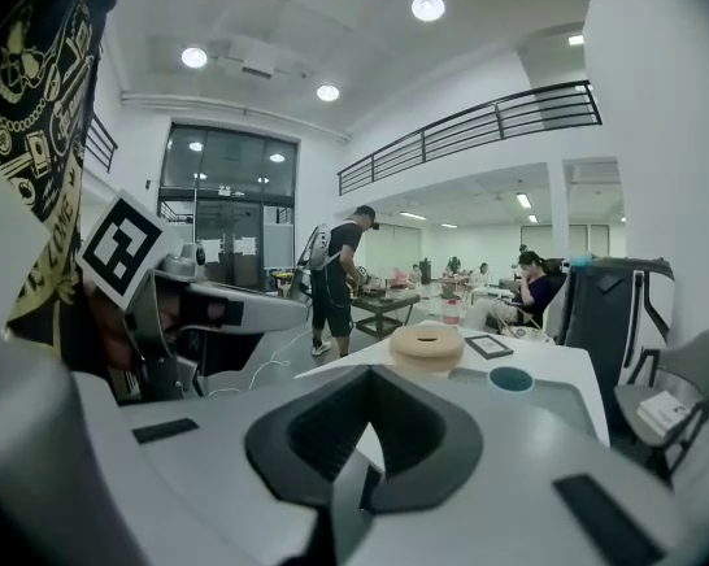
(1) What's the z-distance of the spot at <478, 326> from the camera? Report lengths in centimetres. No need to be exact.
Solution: The camera is 162 cm from the spot at <478, 326>.
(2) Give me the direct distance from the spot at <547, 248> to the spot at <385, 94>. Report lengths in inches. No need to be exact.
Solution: About 260 in, straight-line.
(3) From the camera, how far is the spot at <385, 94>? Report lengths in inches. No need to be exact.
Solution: 138 in or so.
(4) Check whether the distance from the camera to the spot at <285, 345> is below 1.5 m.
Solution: No
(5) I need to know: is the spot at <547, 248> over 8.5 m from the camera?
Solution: No
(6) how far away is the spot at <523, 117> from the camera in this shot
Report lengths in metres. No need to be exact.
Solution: It's about 1.71 m away.
